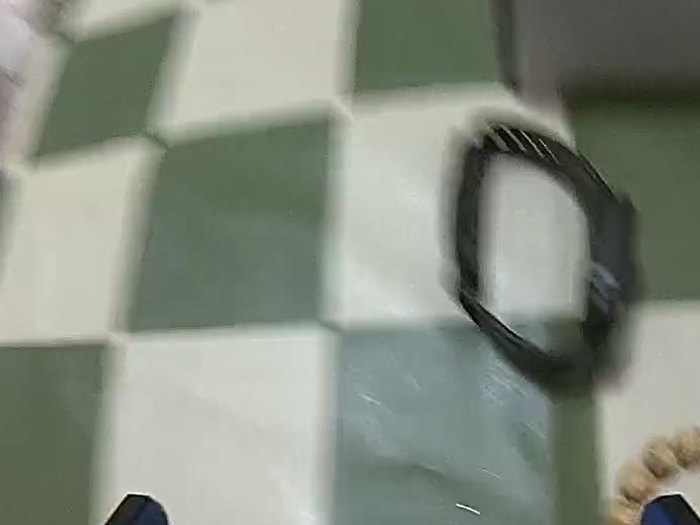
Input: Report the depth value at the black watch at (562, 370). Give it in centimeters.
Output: I'd estimate 15.9 centimeters.
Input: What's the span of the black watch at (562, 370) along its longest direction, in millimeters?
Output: Somewhere around 70 millimeters.
